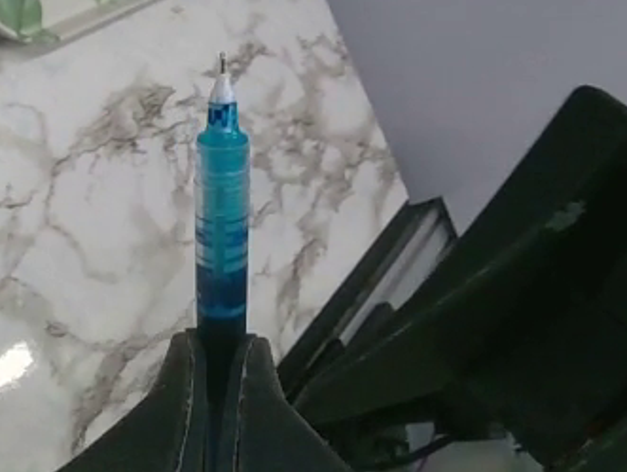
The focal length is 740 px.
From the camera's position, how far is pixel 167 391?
0.107m

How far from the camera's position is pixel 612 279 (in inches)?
8.33

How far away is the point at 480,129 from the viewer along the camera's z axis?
0.798 m

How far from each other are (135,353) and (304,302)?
18.9cm

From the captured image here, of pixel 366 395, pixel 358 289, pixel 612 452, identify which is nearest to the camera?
pixel 612 452

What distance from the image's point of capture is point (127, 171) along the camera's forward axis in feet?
1.486

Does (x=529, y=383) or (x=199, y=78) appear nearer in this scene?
(x=529, y=383)

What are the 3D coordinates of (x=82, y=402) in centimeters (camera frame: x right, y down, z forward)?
(-12.2, 8.8, 38.2)

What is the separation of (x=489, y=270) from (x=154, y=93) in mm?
345

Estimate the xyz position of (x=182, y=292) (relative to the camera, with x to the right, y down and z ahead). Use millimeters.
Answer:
(-84, 36, 469)

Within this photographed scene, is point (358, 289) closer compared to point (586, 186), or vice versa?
point (586, 186)

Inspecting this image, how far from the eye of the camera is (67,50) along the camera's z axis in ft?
1.424

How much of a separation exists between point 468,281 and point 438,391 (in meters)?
0.061

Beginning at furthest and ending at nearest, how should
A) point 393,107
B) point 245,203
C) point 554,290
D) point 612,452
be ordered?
point 393,107
point 554,290
point 612,452
point 245,203

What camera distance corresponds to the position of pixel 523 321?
227 millimetres

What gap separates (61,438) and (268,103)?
1.104 ft

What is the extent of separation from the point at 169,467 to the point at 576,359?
0.164 metres

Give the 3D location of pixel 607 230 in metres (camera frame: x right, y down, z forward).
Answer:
(0.082, -0.001, 0.214)

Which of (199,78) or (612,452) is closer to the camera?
(612,452)

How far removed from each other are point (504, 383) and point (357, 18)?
62.8cm

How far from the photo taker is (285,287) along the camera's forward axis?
56.7 cm

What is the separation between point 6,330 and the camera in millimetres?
354

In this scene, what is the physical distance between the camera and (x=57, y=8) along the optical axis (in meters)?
0.430
